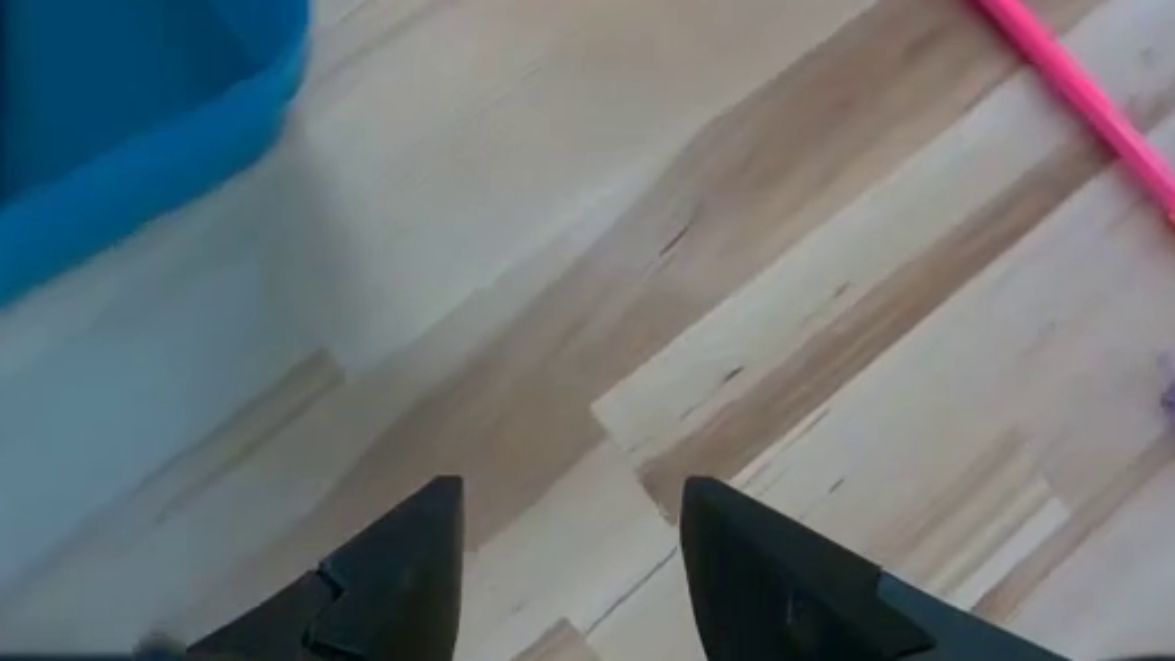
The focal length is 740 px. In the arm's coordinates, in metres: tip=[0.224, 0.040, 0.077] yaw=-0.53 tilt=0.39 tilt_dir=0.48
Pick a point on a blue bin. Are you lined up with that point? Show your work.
Blue bin: pixel (146, 57)
Going straight down, the gripper lands at: (483, 448)
Error right in the picture ≈ -0.084 m
Error up in the picture ≈ 0.098 m
Picture right, in the arm's axes = (cos(yaw), sin(yaw)) = (cos(-0.53), sin(-0.53)) = (0.863, -0.506)
Picture up, in the arm's axes = (-sin(yaw), cos(yaw)) = (0.506, 0.863)
Move = error right · picture right + error up · picture up = -0.084 · (0.863, -0.506) + 0.098 · (0.506, 0.863) = (-0.023, 0.127) m
Target = tip + move = (0.224, 0.040) + (-0.023, 0.127) = (0.201, 0.167) m
Distance to move = √((-0.023)² + 0.127²) = 0.129 m
Lined up (within 0.02 m)? 0.129 ≥ 0.02, so no
